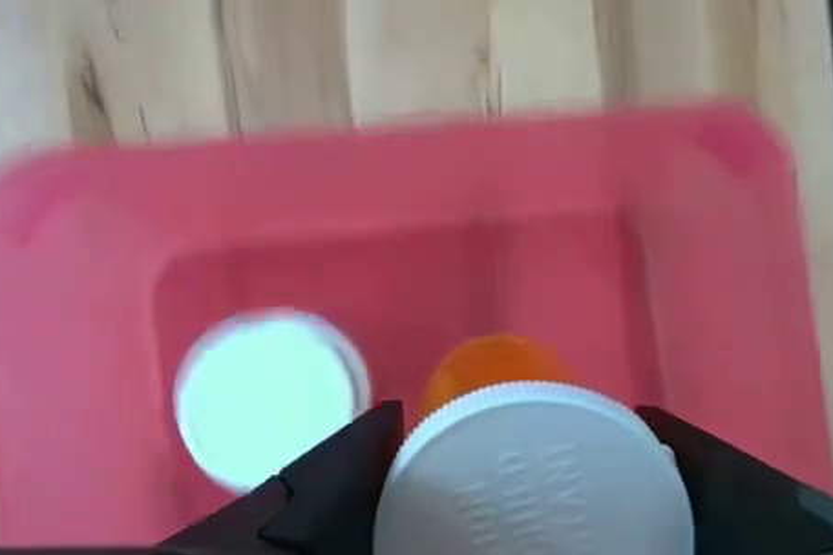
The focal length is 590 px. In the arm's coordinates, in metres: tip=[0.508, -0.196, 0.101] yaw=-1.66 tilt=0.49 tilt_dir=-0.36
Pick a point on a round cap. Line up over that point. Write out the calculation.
Round cap: pixel (532, 539)
Spot straight below the gripper: (528, 437)
Error right in the image ≈ -0.006 m
Error up in the image ≈ -0.012 m
Image right, in the arm's axes = (cos(yaw), sin(yaw)) = (cos(-1.66), sin(-1.66)) = (-0.089, -0.996)
Image up, in the arm's axes = (-sin(yaw), cos(yaw)) = (0.996, -0.089)
Move = error right * image right + error up * image up = -0.006 * (-0.089, -0.996) + (-0.012) * (0.996, -0.089) = (-0.011, 0.007) m
Target = tip + move = (0.508, -0.196) + (-0.011, 0.007) = (0.497, -0.189) m
Distance to move = sqrt((-0.011)^2 + 0.007^2) = 0.013 m
Lined up before the move (within 0.02 m)? 0.013 < 0.02, so yes
